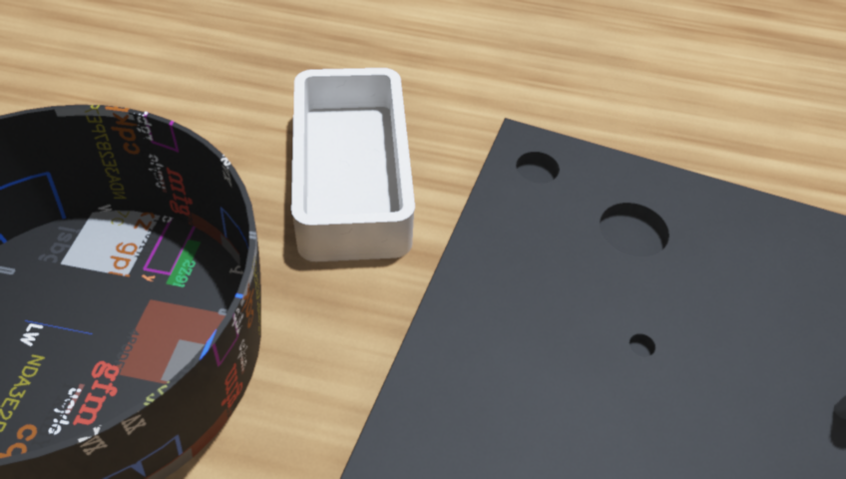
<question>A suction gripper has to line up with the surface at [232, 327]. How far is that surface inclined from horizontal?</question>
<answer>88°.</answer>
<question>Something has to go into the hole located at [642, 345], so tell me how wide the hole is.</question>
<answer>9 mm.</answer>
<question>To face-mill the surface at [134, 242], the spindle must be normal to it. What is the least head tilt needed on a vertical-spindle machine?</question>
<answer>0°.</answer>
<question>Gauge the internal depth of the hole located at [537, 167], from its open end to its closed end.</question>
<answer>7 mm.</answer>
